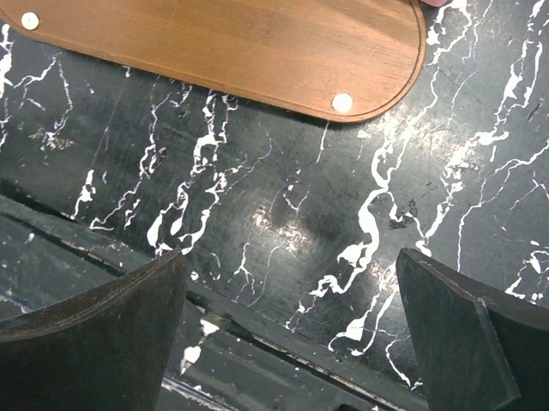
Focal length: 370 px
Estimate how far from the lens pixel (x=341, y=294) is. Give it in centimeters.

29cm.

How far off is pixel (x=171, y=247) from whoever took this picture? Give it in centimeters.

30cm.

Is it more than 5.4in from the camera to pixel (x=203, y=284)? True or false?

True.

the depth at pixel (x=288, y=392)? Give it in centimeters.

31cm.

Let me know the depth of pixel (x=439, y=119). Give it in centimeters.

26cm.

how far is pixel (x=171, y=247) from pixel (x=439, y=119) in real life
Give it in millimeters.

228mm.

